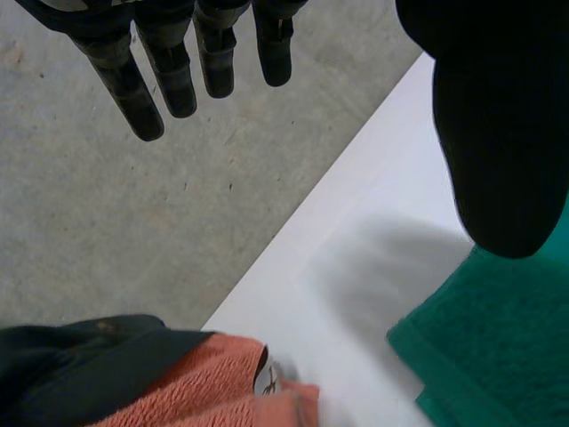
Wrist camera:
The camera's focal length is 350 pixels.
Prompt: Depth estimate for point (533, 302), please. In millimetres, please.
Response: About 149 mm

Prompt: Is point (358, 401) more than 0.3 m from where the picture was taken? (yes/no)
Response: No

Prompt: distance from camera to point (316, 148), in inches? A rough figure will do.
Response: About 21 in

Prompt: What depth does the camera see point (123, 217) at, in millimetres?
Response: About 491 mm

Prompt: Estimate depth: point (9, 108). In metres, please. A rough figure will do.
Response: About 0.44 m

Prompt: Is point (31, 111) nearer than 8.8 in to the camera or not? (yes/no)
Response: No

